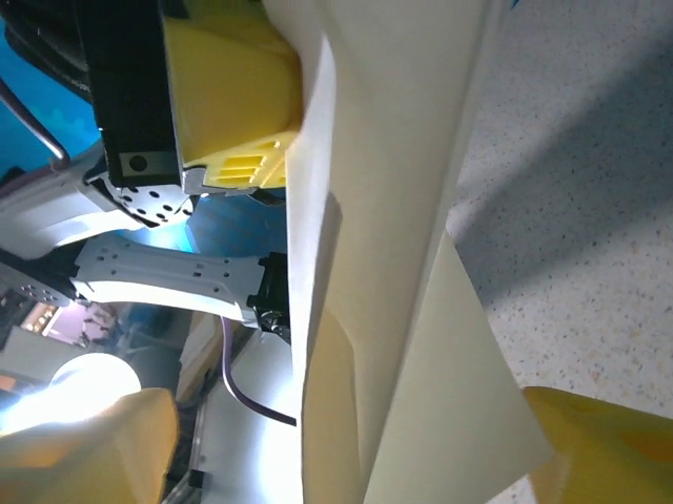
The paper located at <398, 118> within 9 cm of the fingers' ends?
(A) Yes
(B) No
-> (A) Yes
